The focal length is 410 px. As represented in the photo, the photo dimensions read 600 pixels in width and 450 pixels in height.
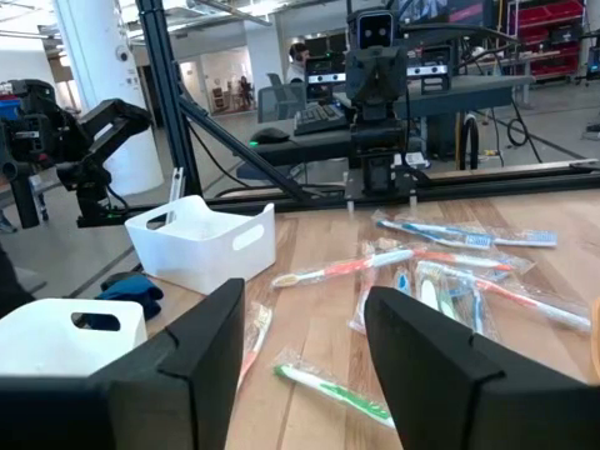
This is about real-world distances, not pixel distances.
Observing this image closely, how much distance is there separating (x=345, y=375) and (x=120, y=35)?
357.5 centimetres

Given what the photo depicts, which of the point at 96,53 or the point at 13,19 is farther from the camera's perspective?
the point at 13,19

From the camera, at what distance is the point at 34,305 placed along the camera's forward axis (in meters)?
0.36

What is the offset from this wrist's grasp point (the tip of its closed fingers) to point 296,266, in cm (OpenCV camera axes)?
(-0.7, 3.7, 44.0)

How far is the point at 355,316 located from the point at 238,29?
4.60 m

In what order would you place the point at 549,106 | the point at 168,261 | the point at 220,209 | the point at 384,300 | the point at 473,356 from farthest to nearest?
the point at 549,106
the point at 220,209
the point at 168,261
the point at 384,300
the point at 473,356

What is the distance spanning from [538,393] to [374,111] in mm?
660

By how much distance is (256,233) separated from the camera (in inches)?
20.69

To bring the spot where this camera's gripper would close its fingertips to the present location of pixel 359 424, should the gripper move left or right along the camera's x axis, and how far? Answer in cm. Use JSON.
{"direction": "right", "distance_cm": 4.1}

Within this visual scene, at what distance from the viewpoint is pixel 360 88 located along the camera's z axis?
51.7 cm

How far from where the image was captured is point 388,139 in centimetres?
69.9

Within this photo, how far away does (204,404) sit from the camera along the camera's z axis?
63 millimetres

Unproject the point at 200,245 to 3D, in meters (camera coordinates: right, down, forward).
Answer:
(-0.116, 0.024, 0.468)

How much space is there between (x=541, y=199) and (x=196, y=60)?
14.308 ft

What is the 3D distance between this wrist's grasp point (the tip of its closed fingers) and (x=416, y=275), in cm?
38.7

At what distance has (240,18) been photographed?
436.1cm

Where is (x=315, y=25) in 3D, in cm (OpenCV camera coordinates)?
(16.3, -216.4, 444.0)

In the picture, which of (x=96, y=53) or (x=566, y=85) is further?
(x=566, y=85)

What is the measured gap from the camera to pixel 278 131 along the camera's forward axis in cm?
117.6

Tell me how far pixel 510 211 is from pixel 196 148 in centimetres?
58.4

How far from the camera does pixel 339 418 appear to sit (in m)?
0.30

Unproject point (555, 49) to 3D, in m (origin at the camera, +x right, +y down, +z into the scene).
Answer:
(3.027, -2.089, 5.069)

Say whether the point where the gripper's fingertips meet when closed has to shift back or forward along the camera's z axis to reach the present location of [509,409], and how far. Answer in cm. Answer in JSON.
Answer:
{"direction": "back", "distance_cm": 5.5}

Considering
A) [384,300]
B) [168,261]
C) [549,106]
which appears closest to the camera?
[384,300]

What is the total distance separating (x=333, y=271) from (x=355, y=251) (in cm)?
7.1

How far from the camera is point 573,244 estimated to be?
51.7 cm

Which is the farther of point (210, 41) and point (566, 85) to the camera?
point (566, 85)
